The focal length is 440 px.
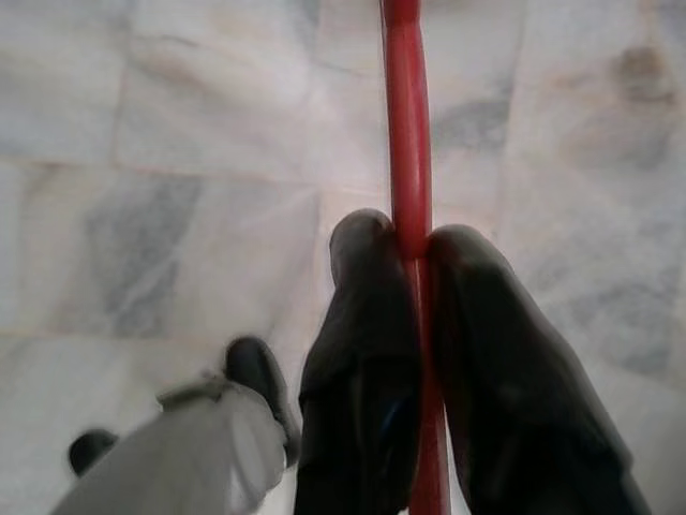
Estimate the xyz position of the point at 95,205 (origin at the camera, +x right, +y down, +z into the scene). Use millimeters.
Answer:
(-360, -66, 623)

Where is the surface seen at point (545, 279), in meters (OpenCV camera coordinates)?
(0.316, 0.045, 0.685)

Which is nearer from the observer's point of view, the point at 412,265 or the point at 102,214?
the point at 412,265

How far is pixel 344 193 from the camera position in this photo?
25.71 inches

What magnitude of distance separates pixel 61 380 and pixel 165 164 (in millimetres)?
337

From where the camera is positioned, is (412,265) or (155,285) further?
(155,285)

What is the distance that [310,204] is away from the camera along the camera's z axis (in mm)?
648

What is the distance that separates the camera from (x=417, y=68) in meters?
0.10

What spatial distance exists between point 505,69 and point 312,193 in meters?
0.37

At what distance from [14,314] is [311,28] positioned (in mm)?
597

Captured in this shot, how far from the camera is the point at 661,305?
71.6 centimetres

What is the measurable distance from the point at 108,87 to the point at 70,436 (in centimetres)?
50.0

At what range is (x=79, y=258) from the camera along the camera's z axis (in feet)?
2.02

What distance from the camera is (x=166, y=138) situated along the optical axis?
0.64 m

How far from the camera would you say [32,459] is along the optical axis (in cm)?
59.6

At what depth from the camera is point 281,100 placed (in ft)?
2.13
